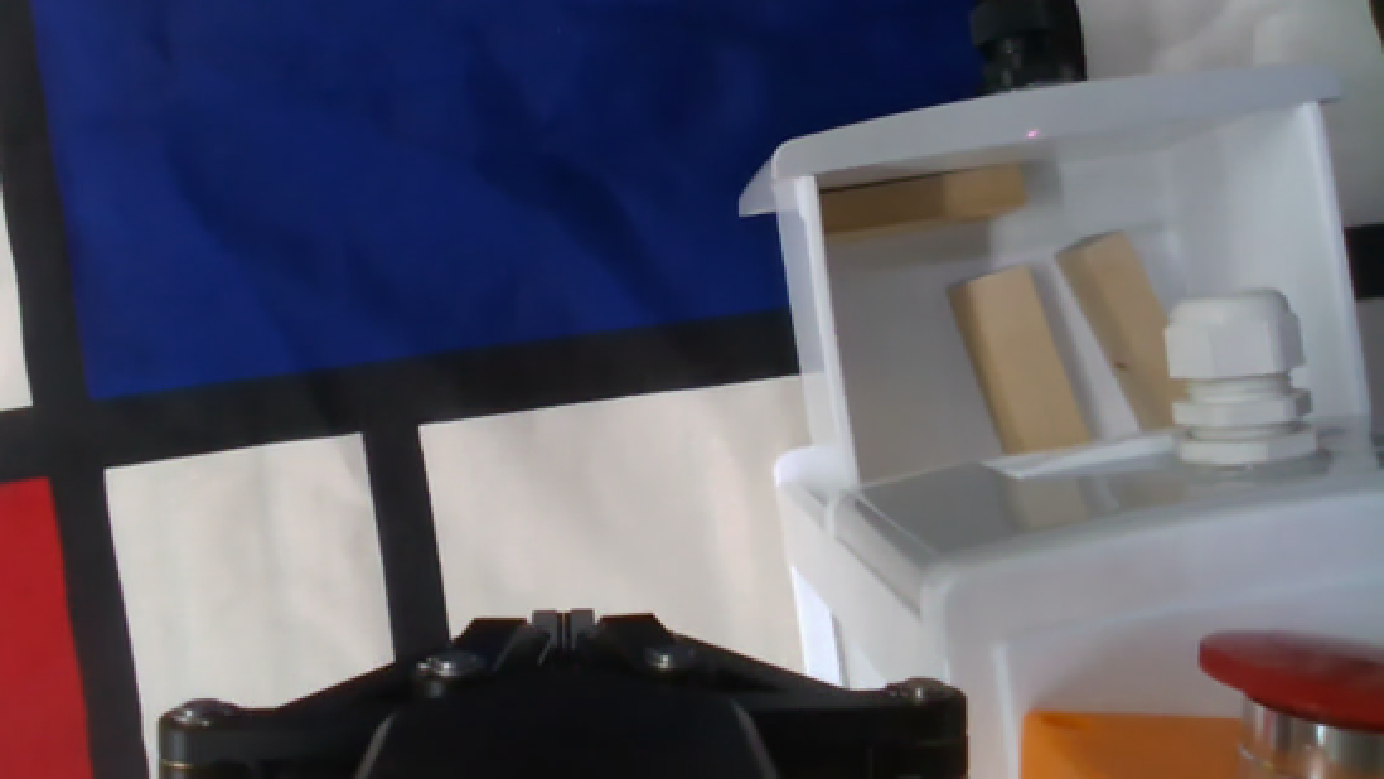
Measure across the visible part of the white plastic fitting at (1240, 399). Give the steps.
Actual size ≈ 3.7 cm
Edge pixels: (1227, 297), (1249, 461)
Apparent size = sqrt((1249 - 1227)^2 + (461 - 297)^2) = 165 px
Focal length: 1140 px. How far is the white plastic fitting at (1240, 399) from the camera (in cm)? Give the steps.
Depth = focal length * actual size / apparent size = 1140 * 3.7 / 165 = 25.6 cm
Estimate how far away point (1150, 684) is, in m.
0.222
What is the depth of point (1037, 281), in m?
0.417
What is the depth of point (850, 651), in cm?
40.4
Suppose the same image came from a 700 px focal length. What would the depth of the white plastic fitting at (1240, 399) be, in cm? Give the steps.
Depth = focal length * actual size / apparent size = 700 * 3.7 / 165 = 15.7 cm
